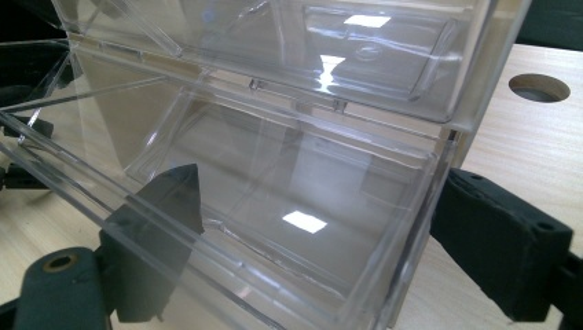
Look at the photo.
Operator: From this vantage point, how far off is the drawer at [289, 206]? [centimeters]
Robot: 23.8cm
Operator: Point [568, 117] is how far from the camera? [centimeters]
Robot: 26.7cm
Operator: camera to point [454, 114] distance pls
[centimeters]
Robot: 10.0cm
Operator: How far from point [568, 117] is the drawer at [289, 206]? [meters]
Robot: 0.264m
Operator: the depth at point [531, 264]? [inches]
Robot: 2.6in
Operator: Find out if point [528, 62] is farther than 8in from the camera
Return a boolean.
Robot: true
